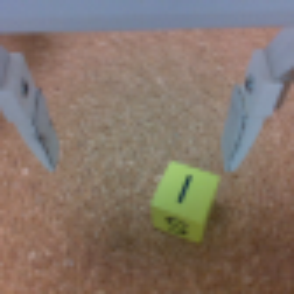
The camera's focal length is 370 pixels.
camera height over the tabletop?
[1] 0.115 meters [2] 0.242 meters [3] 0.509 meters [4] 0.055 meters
[2]
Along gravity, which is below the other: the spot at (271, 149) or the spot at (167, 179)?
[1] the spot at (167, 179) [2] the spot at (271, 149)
[2]
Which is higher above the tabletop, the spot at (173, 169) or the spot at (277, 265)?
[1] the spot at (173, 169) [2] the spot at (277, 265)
[1]
